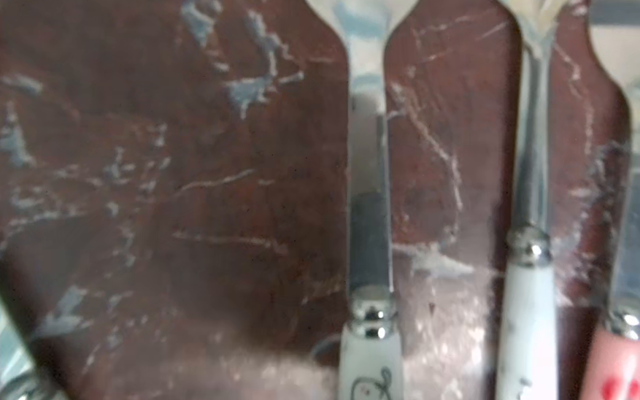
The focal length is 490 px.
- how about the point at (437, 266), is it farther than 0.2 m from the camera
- No.
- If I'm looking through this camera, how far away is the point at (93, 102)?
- Roughly 0.096 m.
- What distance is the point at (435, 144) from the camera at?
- Roughly 0.097 m.
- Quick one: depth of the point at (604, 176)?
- Roughly 0.098 m.
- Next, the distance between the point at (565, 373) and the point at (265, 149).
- Roughly 0.085 m.
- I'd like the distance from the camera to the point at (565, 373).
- Roughly 0.114 m.
